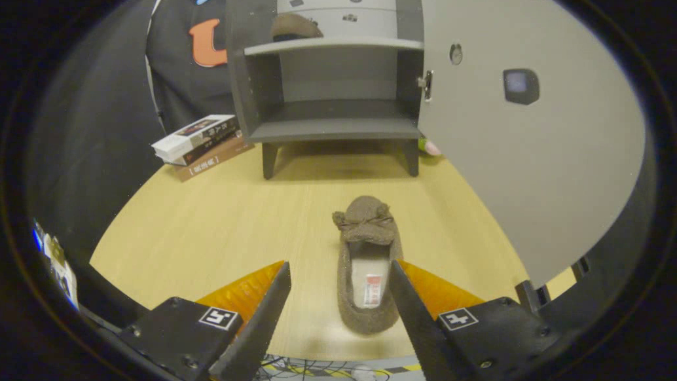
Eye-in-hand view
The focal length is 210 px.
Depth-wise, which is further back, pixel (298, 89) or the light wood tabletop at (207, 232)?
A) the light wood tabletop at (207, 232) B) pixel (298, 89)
B
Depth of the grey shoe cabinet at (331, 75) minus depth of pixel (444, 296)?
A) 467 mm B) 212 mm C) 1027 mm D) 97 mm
A
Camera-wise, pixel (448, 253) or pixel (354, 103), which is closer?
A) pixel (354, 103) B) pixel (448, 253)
B
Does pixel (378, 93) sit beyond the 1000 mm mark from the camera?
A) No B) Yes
A
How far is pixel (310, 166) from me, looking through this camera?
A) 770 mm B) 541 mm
B
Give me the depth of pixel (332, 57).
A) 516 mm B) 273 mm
A
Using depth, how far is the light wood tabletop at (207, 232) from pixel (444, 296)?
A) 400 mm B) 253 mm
A
